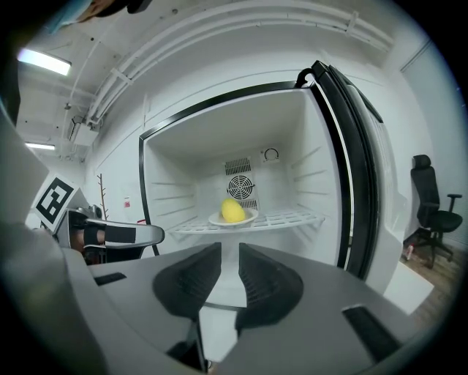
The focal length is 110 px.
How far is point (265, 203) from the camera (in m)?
0.360
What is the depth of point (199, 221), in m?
0.345
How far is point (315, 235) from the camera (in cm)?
20.2
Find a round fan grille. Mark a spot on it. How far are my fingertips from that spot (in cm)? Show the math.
Where the fingertips would meet: at (224, 239), depth ~ 10.7 cm
Round fan grille: at (241, 187), depth ~ 37.2 cm
Ahead = object depth - fingertip depth = 37.2 - 10.7 = 26.5 cm
Right of the fingertips ~ 4.3 cm
Down from the fingertips ~ -5.5 cm
Total distance = sqrt(ahead**2 + right**2 + down**2) = sqrt(26.5**2 + 4.3**2 + (-5.5)**2) = 27.4 cm
